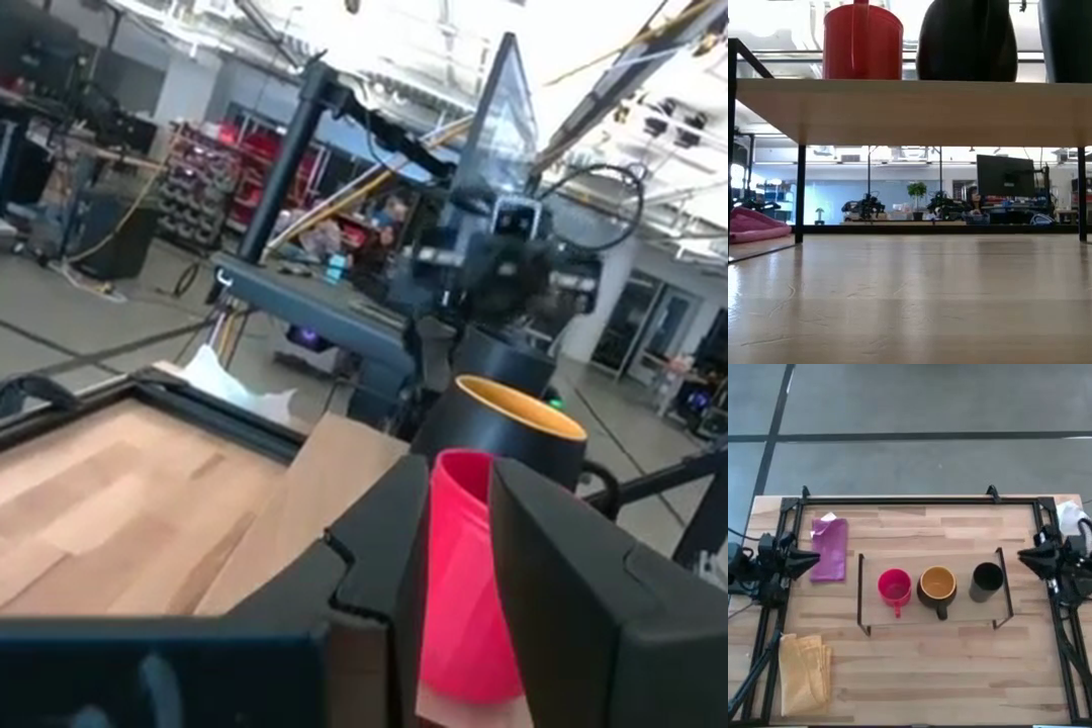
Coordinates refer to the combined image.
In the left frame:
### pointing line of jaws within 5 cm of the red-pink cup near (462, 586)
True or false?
false

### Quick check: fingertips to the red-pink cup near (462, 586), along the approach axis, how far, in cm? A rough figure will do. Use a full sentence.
The forward distance from the fingertips along the tool axis to the red-pink cup near (462, 586) is 13 cm.

